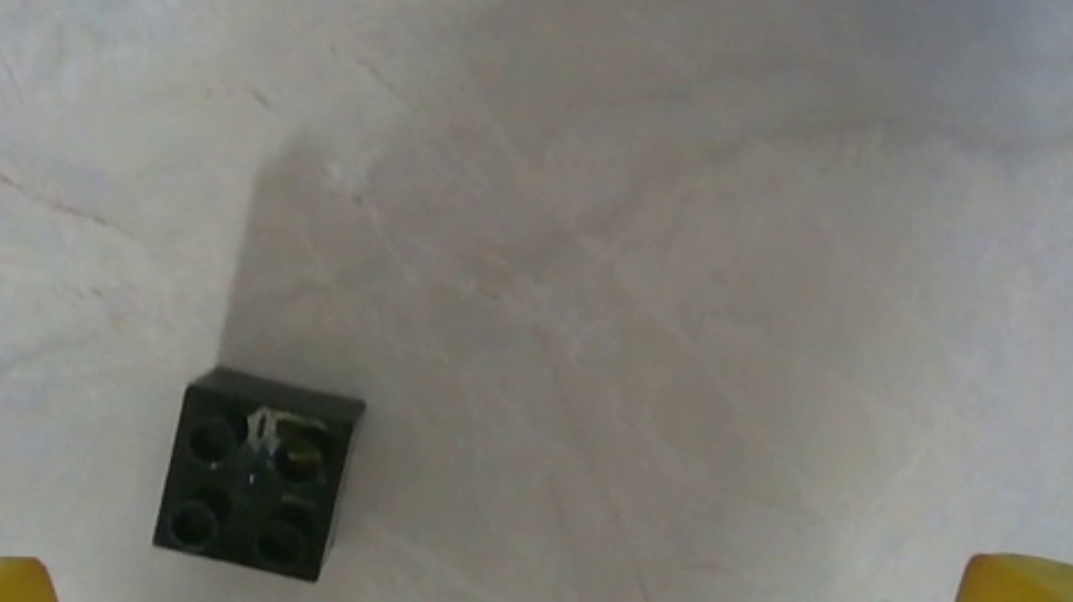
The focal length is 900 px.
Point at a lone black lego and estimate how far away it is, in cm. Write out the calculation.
Pixel: (258, 473)
Edges: (234, 563), (279, 382)
Size in the image = √((279 − 234)² + (563 − 382)²) = 187 px
True size ≈ 3.5 cm
Distance = focal length × true size / size in the image = 900 × 3.5 / 187 = 16.8 cm
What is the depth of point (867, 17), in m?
0.18
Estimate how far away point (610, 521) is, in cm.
18.7
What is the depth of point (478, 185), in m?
0.18
